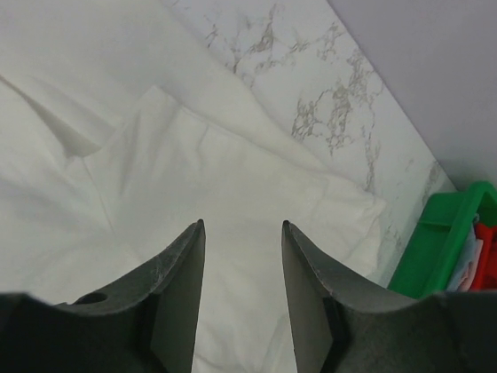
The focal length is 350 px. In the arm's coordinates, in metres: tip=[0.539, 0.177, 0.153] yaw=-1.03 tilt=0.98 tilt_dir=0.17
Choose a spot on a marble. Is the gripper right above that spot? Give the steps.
Marble: pixel (264, 21)
Spot straight below the gripper: (160, 214)
Gap right in the image: about 0.090 m
Gap up in the image: about 0.167 m
Image right, in the arm's axes = (cos(yaw), sin(yaw)) = (cos(-1.03), sin(-1.03)) = (0.515, -0.857)
Image up, in the arm's axes = (-sin(yaw), cos(yaw)) = (0.857, 0.515)
Move = gap right * image right + gap up * image up = 0.090 * (0.515, -0.857) + 0.167 * (0.857, 0.515) = (0.189, 0.009) m
New position = tip + move = (0.539, 0.177) + (0.189, 0.009) = (0.728, 0.186) m
Length of the move = sqrt(0.189^2 + 0.009^2) = 0.189 m
Lined up (within 0.02 m)? 0.189 >= 0.02, so no
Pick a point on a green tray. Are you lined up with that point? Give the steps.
Green tray: pixel (422, 273)
Spot straight below the gripper: (160, 214)
Gap right in the image: about 0.259 m
Gap up in the image: about -0.068 m
Image right, in the arm's axes = (cos(yaw), sin(yaw)) = (cos(-1.03), sin(-1.03)) = (0.515, -0.857)
Image up, in the arm's axes = (-sin(yaw), cos(yaw)) = (0.857, 0.515)
Move = gap right * image right + gap up * image up = 0.259 * (0.515, -0.857) + (-0.068) * (0.857, 0.515) = (0.075, -0.257) m
New position = tip + move = (0.539, 0.177) + (0.075, -0.257) = (0.614, -0.080) m
Length of the move = sqrt(0.075^2 + (-0.257)^2) = 0.268 m
Lined up (within 0.02 m)? 0.268 >= 0.02, so no
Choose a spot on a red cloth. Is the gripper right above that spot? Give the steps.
Red cloth: pixel (495, 259)
Spot straight below the gripper: (160, 214)
Gap right in the image: about 0.302 m
Gap up in the image: about -0.051 m
Image right, in the arm's axes = (cos(yaw), sin(yaw)) = (cos(-1.03), sin(-1.03)) = (0.515, -0.857)
Image up, in the arm's axes = (-sin(yaw), cos(yaw)) = (0.857, 0.515)
Move = gap right * image right + gap up * image up = 0.302 * (0.515, -0.857) + (-0.051) * (0.857, 0.515) = (0.112, -0.285) m
New position = tip + move = (0.539, 0.177) + (0.112, -0.285) = (0.651, -0.108) m
Length of the move = sqrt(0.112^2 + (-0.285)^2) = 0.306 m
Lined up (within 0.02 m)? 0.306 >= 0.02, so no
